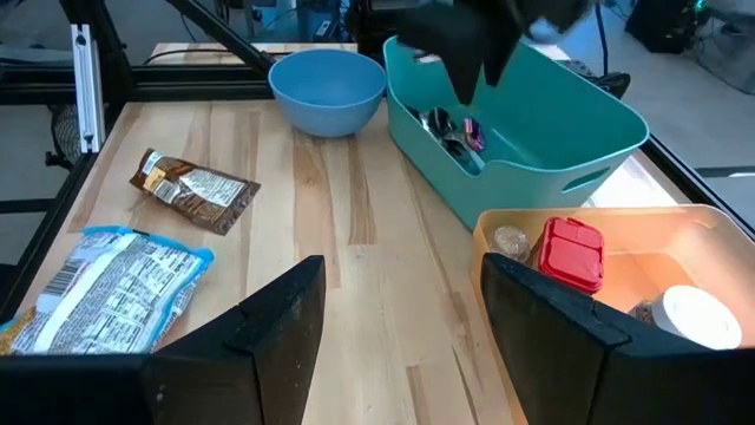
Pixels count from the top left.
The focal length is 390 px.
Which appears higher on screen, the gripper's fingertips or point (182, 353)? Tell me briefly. In the camera image, the gripper's fingertips appear higher than point (182, 353).
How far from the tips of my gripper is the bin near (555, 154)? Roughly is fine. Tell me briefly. Distance from the fingertips to the bin near (555, 154): 0.44 metres.
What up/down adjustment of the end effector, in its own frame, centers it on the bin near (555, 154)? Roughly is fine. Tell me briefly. Move the gripper 0.05 metres down.
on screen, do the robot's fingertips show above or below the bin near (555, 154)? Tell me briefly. In the picture, the robot's fingertips are below the bin near (555, 154).
